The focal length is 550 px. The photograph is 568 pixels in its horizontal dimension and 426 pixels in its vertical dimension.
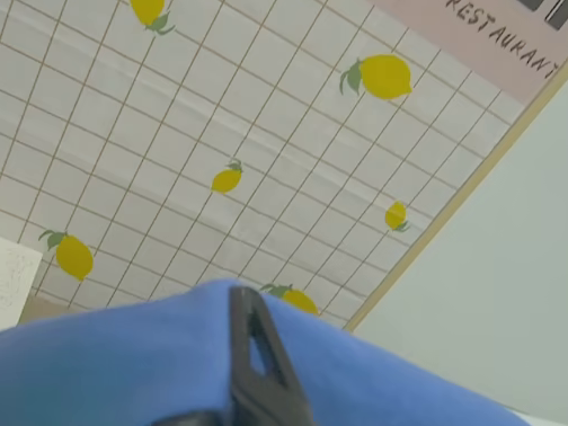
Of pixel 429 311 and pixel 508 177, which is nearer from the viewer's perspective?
pixel 508 177

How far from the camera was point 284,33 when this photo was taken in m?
0.647

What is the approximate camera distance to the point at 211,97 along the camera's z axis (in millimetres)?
666

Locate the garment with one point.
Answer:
(70,389)

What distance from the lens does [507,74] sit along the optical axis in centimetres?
72.6

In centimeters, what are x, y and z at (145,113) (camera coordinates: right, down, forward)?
(-16.5, -11.9, 66.0)

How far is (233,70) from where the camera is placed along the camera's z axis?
0.655m

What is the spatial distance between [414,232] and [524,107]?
0.672 feet

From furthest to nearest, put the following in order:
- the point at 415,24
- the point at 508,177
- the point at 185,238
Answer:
1. the point at 508,177
2. the point at 185,238
3. the point at 415,24

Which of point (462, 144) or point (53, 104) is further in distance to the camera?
point (462, 144)

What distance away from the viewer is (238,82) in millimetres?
664

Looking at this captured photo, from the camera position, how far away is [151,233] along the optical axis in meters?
0.737

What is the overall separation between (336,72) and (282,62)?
0.066 m

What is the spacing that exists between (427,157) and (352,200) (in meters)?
0.108

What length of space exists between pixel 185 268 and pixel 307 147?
0.237 m

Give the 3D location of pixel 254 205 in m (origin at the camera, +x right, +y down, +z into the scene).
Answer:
(-0.041, -0.010, 0.745)

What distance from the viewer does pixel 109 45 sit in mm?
615

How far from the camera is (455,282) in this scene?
109.8cm
